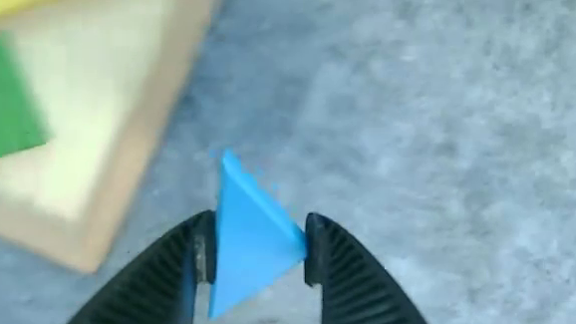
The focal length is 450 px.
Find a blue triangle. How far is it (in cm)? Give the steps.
Location: (260, 241)
Opposite edges: (217, 234), (304, 241)
Size in the image = √((304 − 217)² + (241 − 234)²) = 87 px
Real size ≈ 2.4 cm
Depth = focal length × real size ÷ size in the image = 450 × 2.4 ÷ 87 = 12.4 cm
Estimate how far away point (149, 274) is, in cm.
9.8
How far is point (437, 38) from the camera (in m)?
0.145
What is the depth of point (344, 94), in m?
0.149
